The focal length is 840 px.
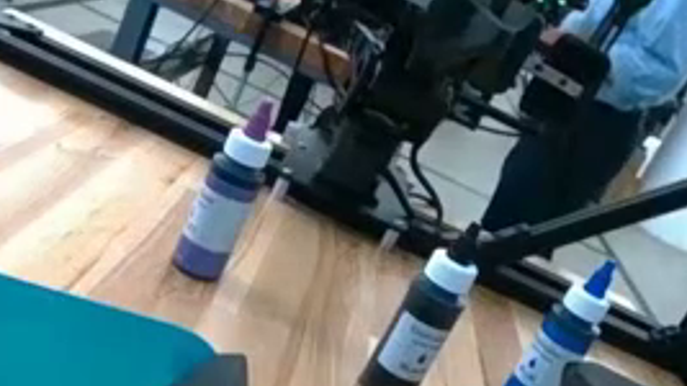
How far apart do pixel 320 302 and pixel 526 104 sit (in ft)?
0.67

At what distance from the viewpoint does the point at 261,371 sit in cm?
46.0

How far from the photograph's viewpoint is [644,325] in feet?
2.69

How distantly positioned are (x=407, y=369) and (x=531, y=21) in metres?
0.24

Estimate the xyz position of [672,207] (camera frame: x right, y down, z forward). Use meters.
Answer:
(0.293, 0.013, 0.742)

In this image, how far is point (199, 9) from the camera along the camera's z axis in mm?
1964

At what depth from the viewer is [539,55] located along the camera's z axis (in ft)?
1.96

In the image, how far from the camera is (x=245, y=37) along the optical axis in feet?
6.44

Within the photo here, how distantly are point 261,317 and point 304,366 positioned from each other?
0.05 m

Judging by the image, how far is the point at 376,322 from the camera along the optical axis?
0.59 metres

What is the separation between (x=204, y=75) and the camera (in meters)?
2.75

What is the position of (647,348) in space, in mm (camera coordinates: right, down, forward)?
(291, 149, 787)

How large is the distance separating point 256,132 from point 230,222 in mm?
58

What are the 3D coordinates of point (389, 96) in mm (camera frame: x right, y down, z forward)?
(40, -81, 721)

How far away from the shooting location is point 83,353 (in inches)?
12.37

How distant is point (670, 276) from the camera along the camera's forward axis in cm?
399.6
